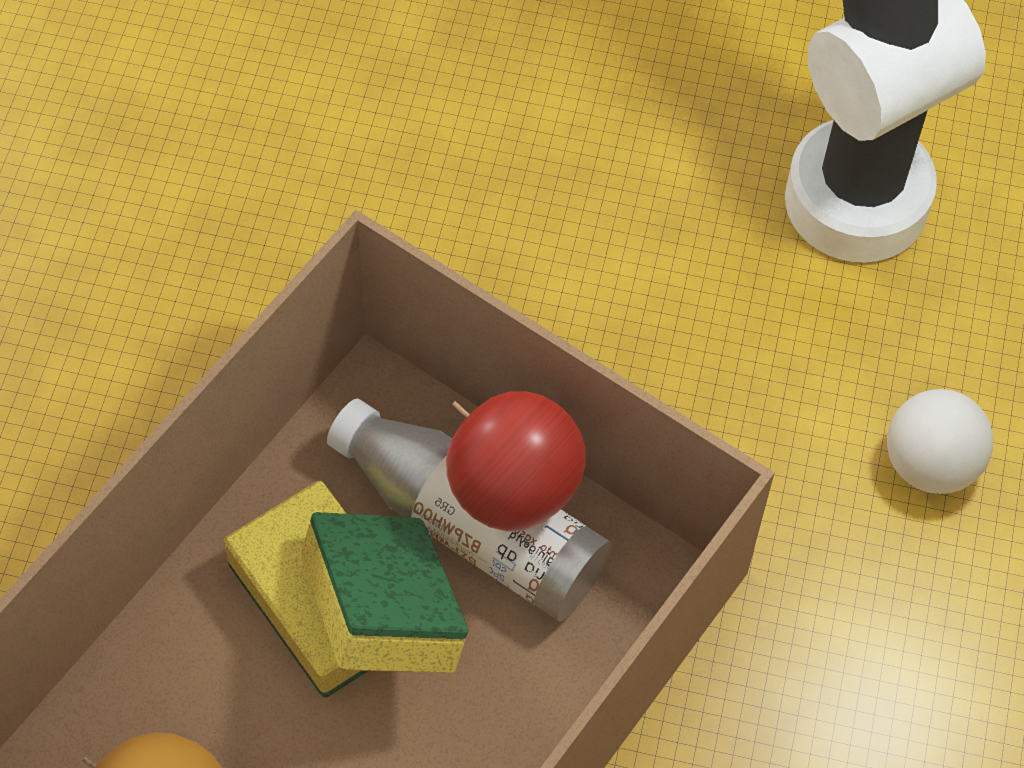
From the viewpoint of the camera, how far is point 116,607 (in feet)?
3.916

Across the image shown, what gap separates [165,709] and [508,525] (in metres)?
0.206

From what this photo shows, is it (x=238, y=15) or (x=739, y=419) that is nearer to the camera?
(x=739, y=419)

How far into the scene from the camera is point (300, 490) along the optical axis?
4.064 ft

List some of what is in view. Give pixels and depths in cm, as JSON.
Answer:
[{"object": "sponge", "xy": [383, 593], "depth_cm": 112.6}]

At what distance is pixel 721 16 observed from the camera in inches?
55.40

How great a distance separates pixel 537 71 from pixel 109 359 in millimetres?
317

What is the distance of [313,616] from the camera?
3.830ft

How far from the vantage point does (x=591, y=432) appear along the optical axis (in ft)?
3.941

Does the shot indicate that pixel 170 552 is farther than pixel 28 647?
Yes

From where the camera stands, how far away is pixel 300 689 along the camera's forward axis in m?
1.182

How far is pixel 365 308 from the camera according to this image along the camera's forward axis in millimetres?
1262

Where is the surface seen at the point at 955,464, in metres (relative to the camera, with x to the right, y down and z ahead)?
(0.235, 0.043, 1.207)

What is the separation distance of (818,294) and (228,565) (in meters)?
0.372

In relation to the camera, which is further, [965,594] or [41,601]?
[965,594]

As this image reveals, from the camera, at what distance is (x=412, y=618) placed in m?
1.115

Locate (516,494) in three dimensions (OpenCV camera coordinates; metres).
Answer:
(0.002, 0.055, 1.122)

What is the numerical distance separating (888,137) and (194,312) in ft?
1.316
